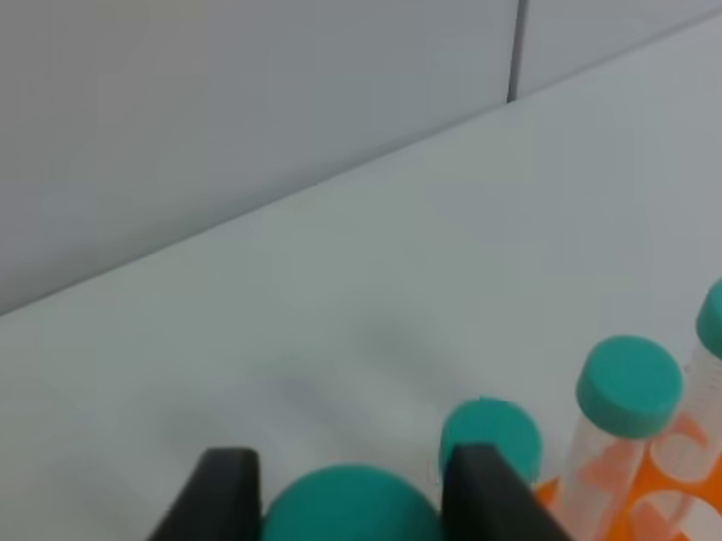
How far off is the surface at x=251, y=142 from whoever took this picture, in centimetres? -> 46 centimetres.
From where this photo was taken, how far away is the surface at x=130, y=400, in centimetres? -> 40 centimetres.
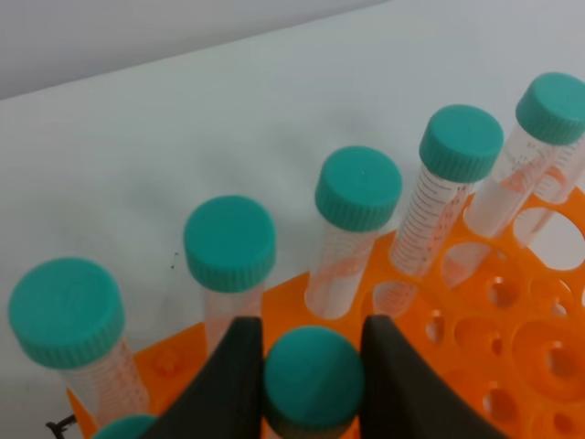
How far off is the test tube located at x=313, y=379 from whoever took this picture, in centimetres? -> 11 centimetres.
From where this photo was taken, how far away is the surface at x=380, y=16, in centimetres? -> 45 centimetres.
